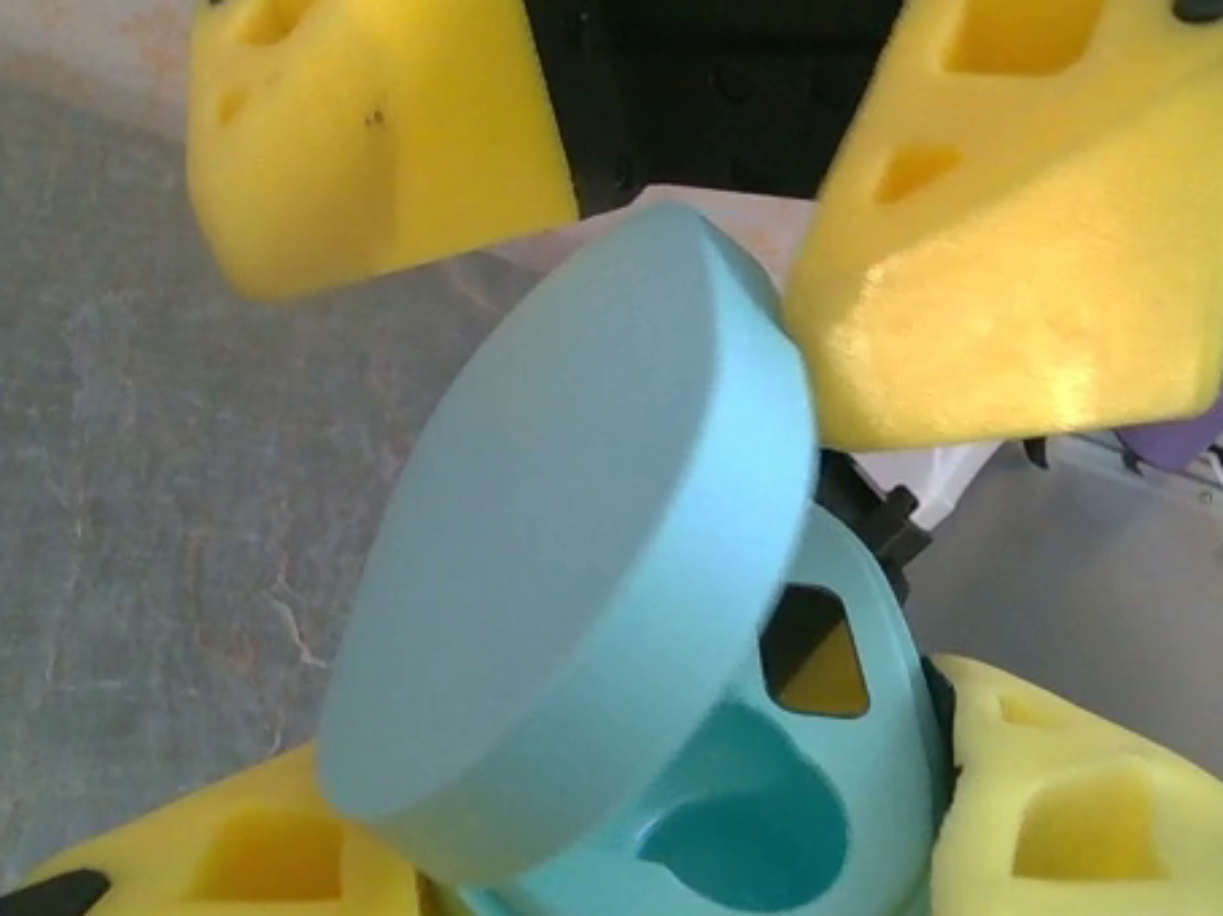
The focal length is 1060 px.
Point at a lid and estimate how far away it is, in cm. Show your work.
Location: (599, 505)
Edges: (379, 833), (769, 284)
Size in the image = √((769 - 379)² + (833 - 284)²) = 673 px
Real size ≈ 4.3 cm
Distance = focal length · real size / size in the image = 1060 · 4.3 / 673 = 6.8 cm
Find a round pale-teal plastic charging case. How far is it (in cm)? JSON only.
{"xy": [550, 720], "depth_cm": 5.5}
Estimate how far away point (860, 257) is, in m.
0.070
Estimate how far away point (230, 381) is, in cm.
56.1
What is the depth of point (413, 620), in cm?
7.3
